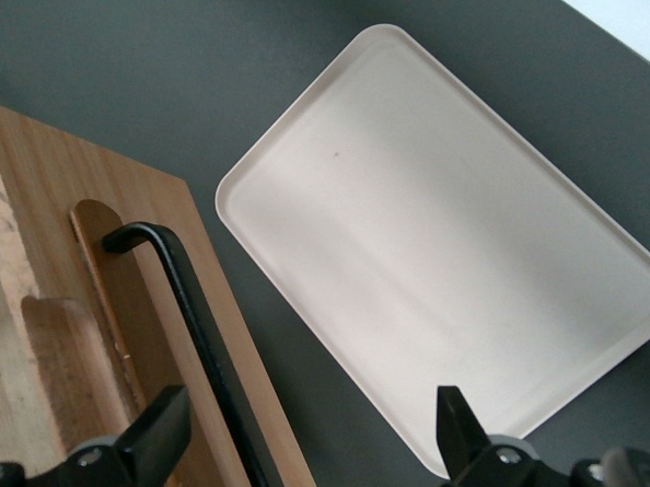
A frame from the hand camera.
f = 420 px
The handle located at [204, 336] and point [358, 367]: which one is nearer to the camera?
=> Pretty sure it's the handle located at [204, 336].
